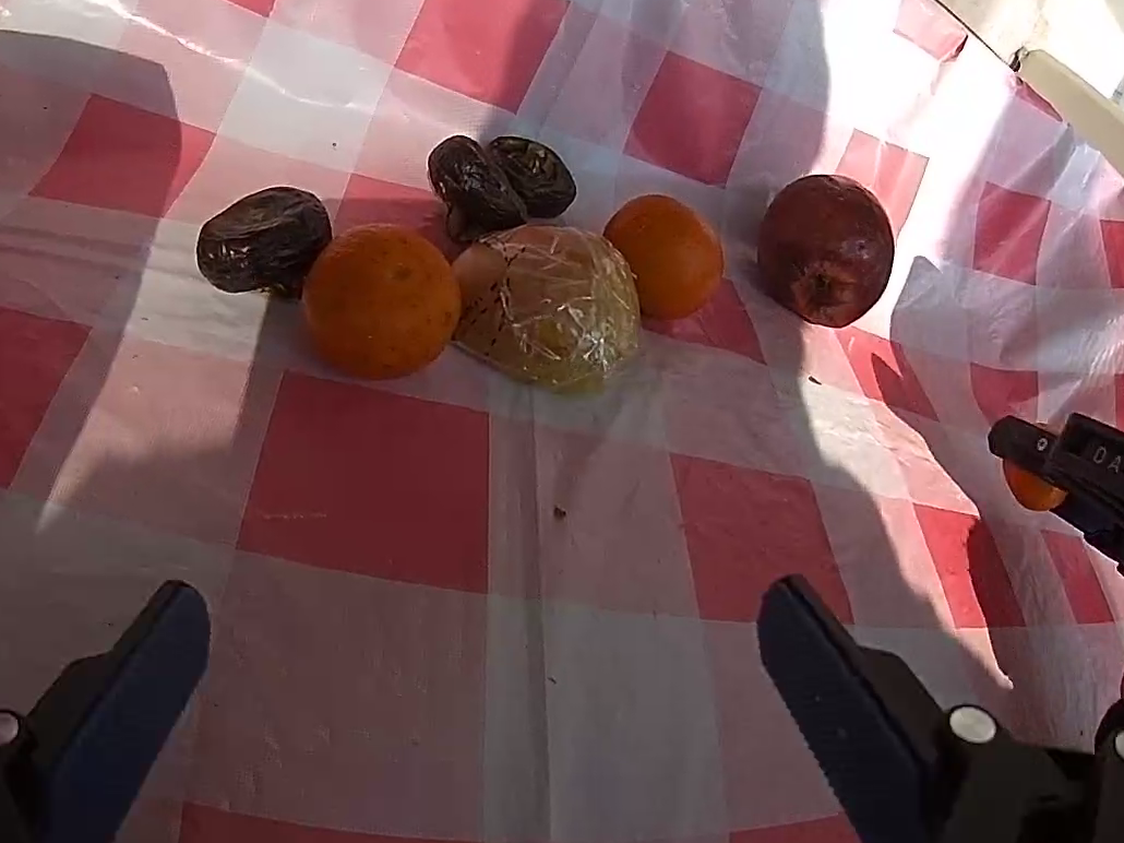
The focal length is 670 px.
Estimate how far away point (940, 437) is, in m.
0.260
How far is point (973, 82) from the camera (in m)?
0.257
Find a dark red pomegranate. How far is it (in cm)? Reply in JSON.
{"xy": [825, 244], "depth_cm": 24.7}
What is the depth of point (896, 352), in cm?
30.0
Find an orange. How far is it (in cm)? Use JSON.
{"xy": [377, 298], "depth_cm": 16.1}
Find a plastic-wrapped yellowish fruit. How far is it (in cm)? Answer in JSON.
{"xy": [552, 304], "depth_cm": 18.4}
